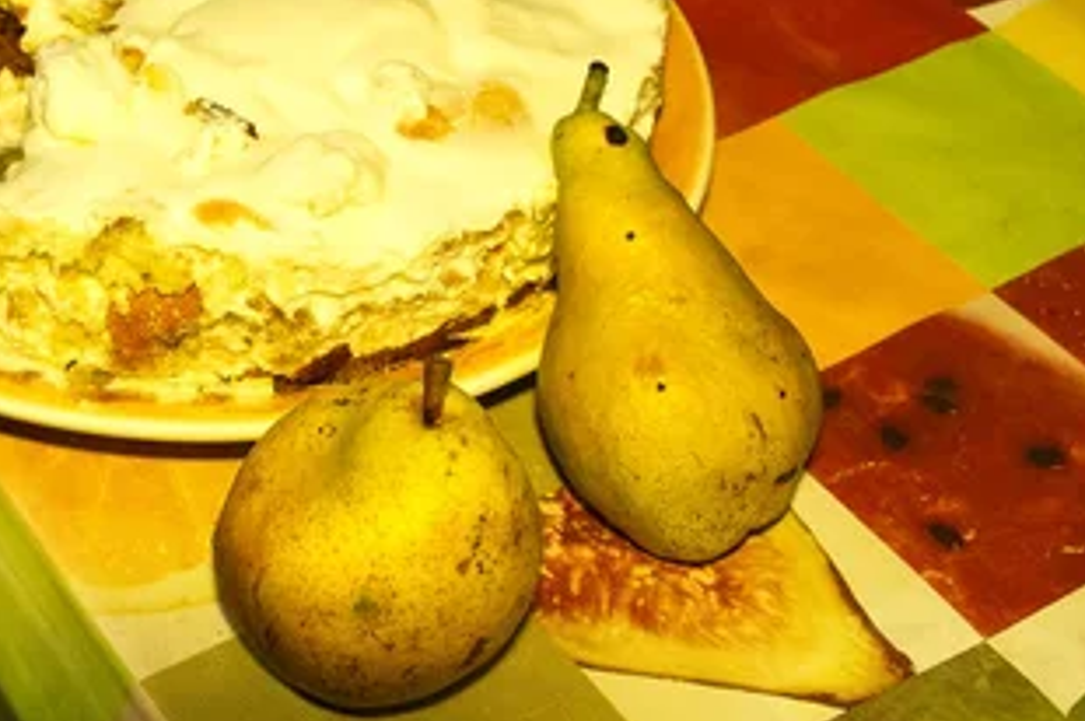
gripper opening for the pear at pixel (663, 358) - 61 mm
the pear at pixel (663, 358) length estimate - 117 mm
